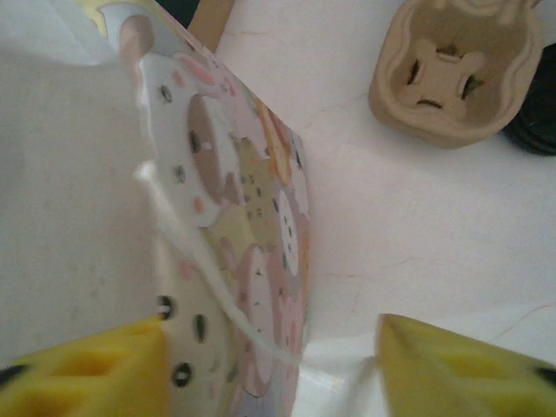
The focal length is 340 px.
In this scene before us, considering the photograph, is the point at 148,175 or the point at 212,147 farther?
the point at 212,147

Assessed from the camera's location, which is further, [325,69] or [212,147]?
[325,69]

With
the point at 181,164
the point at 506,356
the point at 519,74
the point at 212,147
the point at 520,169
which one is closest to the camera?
the point at 506,356

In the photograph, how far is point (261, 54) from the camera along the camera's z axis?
352 mm

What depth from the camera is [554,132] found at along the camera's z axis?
0.28 metres

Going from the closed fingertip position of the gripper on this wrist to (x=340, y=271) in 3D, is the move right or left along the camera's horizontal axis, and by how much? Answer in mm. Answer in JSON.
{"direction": "right", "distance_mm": 61}

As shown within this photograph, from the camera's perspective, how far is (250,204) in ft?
0.47

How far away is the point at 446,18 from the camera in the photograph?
0.849 feet

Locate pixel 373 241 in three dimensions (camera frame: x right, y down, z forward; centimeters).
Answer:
(9.4, 3.2, 33.2)

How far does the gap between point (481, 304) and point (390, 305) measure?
8.2 cm

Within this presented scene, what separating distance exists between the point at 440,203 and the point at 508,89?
0.11 metres

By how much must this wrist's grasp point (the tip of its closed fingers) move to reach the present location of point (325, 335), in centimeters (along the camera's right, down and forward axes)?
(4.7, 9.3, 24.4)

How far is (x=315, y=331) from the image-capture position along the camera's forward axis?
339 millimetres

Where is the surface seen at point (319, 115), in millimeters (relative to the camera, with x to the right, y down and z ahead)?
(43, -94, 342)

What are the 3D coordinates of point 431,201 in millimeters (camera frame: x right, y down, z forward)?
(148, -6, 324)

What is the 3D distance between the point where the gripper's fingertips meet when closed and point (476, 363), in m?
0.05

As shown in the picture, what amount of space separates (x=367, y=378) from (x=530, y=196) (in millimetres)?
229

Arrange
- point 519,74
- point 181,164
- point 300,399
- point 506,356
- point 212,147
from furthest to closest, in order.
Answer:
1. point 300,399
2. point 519,74
3. point 212,147
4. point 181,164
5. point 506,356

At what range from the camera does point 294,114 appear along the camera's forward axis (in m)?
0.35

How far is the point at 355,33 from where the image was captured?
0.34 meters

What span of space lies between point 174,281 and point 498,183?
0.33m

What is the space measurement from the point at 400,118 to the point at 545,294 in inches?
8.49

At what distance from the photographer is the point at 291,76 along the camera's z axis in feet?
1.14

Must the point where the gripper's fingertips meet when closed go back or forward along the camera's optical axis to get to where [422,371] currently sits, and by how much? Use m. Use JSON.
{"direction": "back", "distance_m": 0.027}

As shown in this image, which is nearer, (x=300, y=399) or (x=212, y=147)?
(x=212, y=147)

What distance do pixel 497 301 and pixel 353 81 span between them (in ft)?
0.82

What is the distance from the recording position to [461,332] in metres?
0.32
